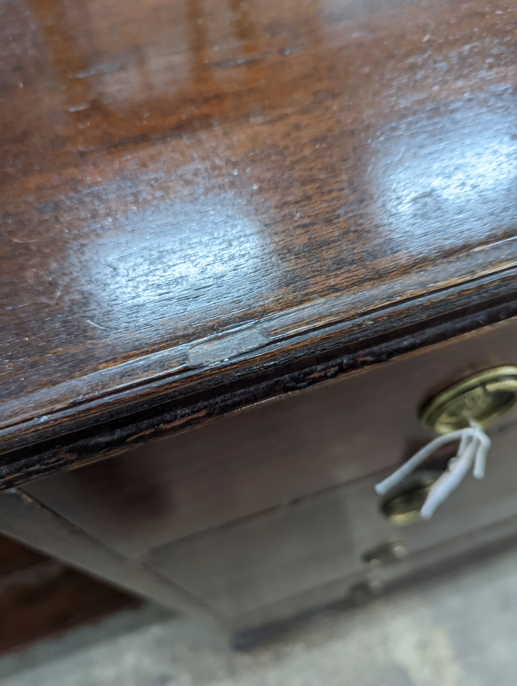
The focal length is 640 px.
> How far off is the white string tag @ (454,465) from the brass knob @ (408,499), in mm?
56 mm
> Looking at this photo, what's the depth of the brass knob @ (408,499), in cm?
37 cm
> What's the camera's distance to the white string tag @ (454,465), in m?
0.33 m
